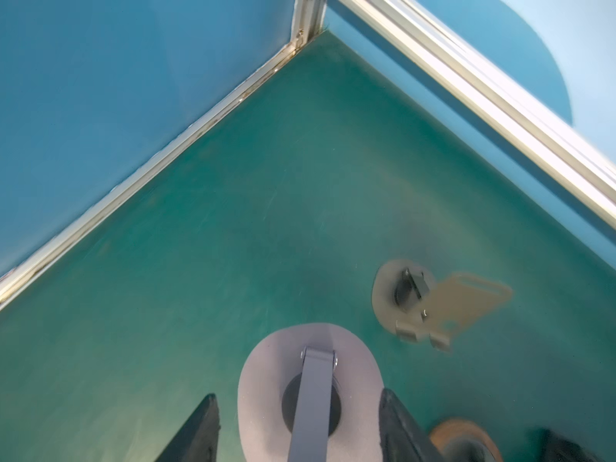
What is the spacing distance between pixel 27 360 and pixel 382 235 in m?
0.36

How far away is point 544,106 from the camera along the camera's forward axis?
1.017 feet

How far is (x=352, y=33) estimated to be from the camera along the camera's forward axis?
0.39m

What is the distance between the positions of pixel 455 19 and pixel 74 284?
0.47 m

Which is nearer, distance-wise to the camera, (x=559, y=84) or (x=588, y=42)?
(x=588, y=42)

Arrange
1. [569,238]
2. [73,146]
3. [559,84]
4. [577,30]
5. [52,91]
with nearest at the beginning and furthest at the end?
1. [52,91]
2. [73,146]
3. [577,30]
4. [559,84]
5. [569,238]

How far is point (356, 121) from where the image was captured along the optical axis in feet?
1.19

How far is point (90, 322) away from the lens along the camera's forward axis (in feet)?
0.73

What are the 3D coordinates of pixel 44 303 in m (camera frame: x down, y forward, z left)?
(0.061, 0.220, 0.241)

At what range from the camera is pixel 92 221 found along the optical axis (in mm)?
252

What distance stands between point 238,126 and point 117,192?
0.495ft

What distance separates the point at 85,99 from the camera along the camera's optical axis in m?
0.22

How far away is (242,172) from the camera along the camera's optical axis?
11.95 inches

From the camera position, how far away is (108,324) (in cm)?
22.5

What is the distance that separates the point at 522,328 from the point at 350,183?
0.26m

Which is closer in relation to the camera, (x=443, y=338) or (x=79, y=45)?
(x=79, y=45)

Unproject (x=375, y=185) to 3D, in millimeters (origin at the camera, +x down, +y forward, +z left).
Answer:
(-51, 335, -84)

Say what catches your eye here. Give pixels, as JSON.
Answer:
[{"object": "empty beige stand", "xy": [412, 304]}, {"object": "empty lilac stand", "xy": [308, 360]}]
